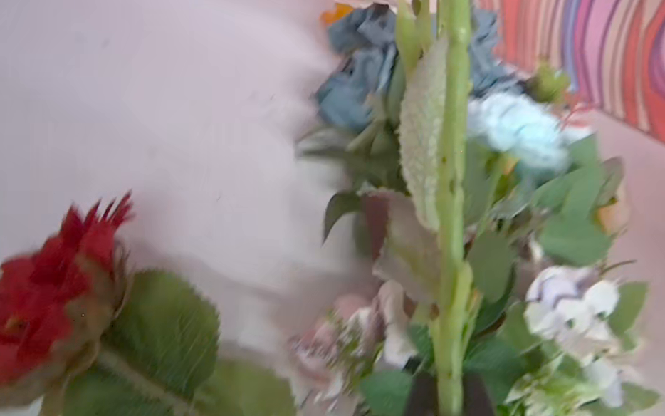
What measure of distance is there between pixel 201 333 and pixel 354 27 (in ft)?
0.675

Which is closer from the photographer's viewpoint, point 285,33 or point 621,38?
point 285,33

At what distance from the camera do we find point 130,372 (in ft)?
0.820

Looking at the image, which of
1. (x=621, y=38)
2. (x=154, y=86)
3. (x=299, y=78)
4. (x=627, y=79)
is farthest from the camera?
(x=627, y=79)

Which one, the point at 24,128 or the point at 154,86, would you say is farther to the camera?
the point at 154,86

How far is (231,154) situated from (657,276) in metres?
0.388

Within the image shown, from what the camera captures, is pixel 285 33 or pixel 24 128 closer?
pixel 24 128

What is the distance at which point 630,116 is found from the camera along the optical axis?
54.8cm

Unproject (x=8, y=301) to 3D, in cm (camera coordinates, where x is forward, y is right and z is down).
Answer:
(20.5, -10.9, 2.8)

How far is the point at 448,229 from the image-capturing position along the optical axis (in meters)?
0.087

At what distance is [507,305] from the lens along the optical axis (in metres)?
0.244

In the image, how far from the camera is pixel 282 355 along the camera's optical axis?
0.287 m

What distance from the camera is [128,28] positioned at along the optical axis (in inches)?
14.12

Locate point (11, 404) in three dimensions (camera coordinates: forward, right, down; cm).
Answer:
(21.9, -11.2, 6.4)

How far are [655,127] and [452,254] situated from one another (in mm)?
623

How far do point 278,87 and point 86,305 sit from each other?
203mm

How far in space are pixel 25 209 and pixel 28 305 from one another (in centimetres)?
10.0

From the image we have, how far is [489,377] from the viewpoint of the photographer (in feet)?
0.782

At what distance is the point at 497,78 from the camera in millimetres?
299

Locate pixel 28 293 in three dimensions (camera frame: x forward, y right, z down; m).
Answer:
(0.207, -0.104, 0.026)

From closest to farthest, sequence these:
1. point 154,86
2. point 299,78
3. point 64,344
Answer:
point 64,344
point 154,86
point 299,78

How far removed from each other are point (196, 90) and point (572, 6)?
39.0 cm

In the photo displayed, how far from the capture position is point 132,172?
1.022 ft
